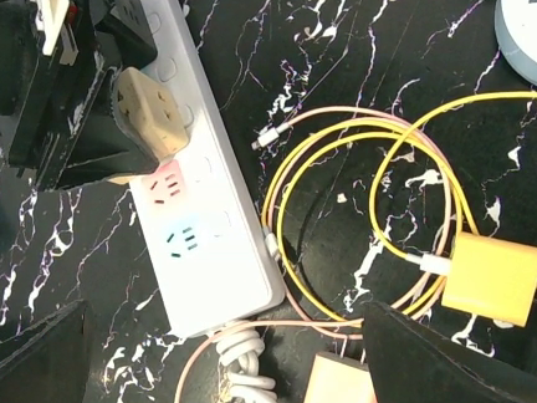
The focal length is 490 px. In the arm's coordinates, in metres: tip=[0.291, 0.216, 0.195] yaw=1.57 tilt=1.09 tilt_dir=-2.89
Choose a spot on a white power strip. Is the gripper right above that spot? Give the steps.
White power strip: at (219, 276)
Where the gripper would land: (356, 317)
Gap right in the picture ≈ -0.082 m
Gap up in the picture ≈ 0.028 m
Picture right, in the arm's axes = (cos(yaw), sin(yaw)) = (cos(1.57), sin(1.57)) = (0.001, 1.000)
Picture up, in the arm's axes = (-sin(yaw), cos(yaw)) = (-1.000, 0.001)
Move = gap right × picture right + gap up × picture up = -0.082 × (0.001, 1.000) + 0.028 × (-1.000, 0.001) = (-0.028, -0.082) m
New position = tip + move = (0.291, 0.216) + (-0.028, -0.082) = (0.263, 0.134) m
Length of the move = √((-0.028)² + (-0.082)²) = 0.087 m
Lined up (within 0.02 m)? 0.087 ≥ 0.02, so no
